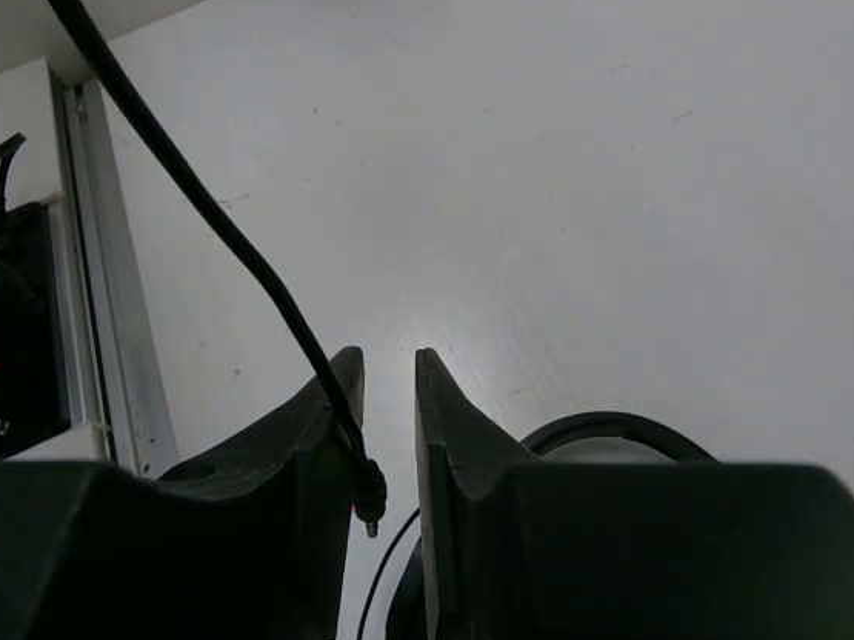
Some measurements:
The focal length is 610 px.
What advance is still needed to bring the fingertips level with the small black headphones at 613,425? 4.9 cm.
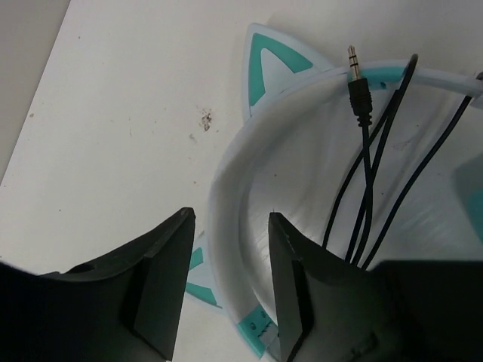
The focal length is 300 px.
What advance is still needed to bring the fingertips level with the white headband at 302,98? 4.4 cm.
